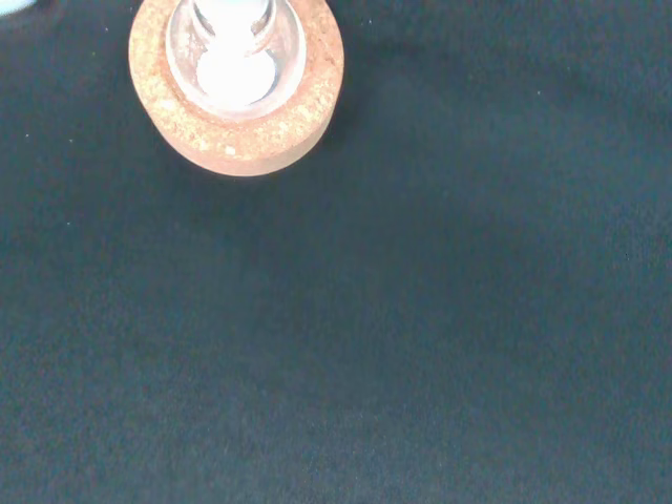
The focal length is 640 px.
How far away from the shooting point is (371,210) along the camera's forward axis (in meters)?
0.27

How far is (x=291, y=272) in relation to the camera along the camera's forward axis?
0.848 ft

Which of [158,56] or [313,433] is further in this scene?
[313,433]

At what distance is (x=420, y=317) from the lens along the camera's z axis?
0.861ft

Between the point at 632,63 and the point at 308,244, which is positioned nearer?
the point at 308,244

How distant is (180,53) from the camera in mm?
227

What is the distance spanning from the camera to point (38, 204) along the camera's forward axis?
250mm

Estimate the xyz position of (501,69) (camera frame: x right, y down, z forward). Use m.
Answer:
(0.070, -0.079, 0.277)

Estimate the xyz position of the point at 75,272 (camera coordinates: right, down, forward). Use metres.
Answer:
(-0.102, 0.007, 0.249)

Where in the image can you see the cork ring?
[238,93]

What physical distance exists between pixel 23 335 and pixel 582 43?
0.851ft

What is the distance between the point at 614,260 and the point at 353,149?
12.0cm

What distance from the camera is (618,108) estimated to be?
28.1cm

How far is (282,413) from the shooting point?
0.25 m

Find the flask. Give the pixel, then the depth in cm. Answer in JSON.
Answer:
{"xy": [238, 47], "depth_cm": 21.4}

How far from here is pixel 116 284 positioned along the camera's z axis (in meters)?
0.25

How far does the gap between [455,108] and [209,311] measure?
0.13 m

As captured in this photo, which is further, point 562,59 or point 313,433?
point 562,59

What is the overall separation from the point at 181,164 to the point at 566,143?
16.2cm
